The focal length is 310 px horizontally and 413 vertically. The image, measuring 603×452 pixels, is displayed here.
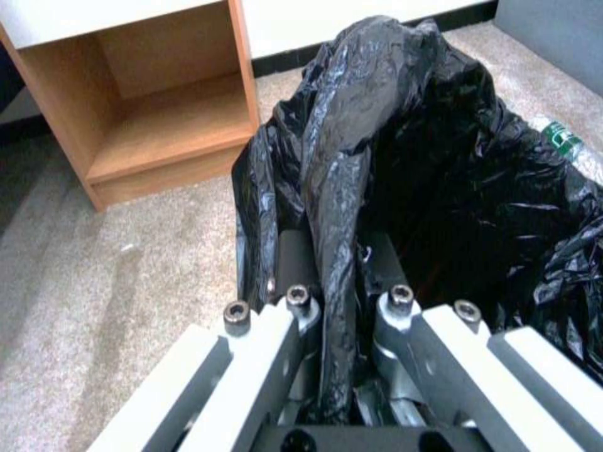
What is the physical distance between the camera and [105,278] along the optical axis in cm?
57.2

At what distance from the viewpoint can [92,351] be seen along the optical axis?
485 millimetres

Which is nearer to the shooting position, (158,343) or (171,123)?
(158,343)

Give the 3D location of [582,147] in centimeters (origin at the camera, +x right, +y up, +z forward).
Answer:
(51.3, 10.3, 54.6)

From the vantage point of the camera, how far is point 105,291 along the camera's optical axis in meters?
0.554

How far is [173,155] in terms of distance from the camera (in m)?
0.664

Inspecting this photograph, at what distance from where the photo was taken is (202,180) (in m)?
0.724

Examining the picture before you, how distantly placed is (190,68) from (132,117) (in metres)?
0.190

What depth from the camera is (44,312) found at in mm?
540

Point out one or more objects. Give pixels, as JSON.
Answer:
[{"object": "crinkled black bag", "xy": [440, 156]}]

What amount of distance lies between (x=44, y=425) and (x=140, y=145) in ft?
1.461

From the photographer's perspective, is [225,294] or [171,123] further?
[171,123]

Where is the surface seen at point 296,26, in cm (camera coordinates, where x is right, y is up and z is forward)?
(-0.9, 46.0, 94.8)

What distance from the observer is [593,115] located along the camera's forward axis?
2.239 ft

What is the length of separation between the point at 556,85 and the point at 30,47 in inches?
45.49

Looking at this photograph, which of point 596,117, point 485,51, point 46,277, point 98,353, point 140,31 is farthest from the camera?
point 485,51

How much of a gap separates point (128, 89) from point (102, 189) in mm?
298

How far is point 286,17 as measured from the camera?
93.0cm
